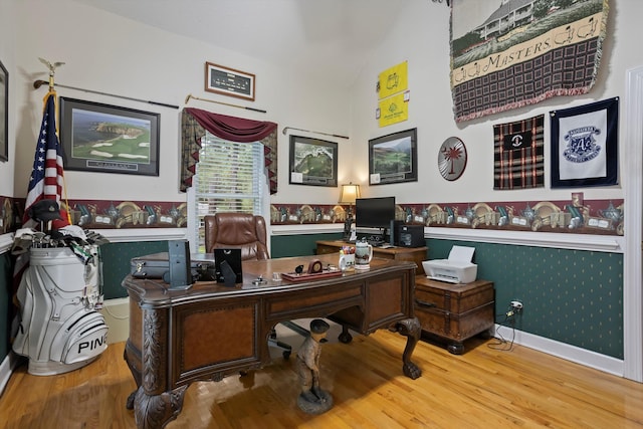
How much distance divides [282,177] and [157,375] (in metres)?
3.11

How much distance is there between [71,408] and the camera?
6.35 feet

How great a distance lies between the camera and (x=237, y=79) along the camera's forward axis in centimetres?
383

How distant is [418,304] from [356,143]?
2.64m

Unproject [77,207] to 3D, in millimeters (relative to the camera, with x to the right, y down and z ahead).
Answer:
(-2217, -64, 2895)

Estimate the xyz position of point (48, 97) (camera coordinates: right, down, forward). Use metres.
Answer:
(-2.25, -0.96, 2.62)

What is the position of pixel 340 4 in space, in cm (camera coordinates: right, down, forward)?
(22, -251, 380)

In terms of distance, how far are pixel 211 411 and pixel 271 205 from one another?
2.54 metres

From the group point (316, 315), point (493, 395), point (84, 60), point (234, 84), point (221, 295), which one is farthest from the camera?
point (234, 84)

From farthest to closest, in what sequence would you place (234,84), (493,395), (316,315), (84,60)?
(234,84) > (84,60) > (493,395) > (316,315)

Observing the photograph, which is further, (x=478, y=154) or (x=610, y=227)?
(x=478, y=154)

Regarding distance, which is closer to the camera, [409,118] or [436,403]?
[436,403]

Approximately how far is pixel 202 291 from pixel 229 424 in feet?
2.94

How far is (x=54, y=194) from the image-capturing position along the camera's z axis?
2.58m

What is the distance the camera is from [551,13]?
2662 millimetres

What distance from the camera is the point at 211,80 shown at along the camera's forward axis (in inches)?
143

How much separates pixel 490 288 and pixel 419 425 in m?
1.76

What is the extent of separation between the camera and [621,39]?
235cm

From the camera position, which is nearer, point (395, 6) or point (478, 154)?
point (478, 154)

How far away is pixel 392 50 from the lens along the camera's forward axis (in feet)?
13.7

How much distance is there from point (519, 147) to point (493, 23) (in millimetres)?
1248

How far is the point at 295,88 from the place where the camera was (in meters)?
4.33

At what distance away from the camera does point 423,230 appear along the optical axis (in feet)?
12.0
